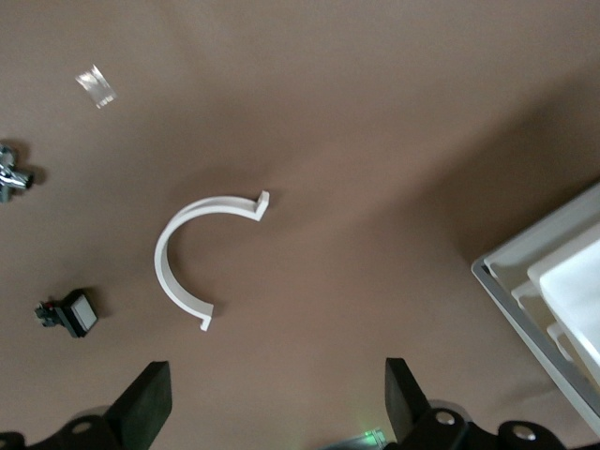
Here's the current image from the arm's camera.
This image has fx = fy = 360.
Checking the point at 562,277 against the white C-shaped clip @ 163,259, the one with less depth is the point at 562,277.
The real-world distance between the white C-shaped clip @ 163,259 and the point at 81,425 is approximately 0.34 m.
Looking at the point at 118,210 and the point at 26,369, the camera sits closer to the point at 118,210.
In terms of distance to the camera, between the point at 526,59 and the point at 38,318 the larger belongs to the point at 38,318.
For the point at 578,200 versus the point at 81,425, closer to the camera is the point at 81,425.
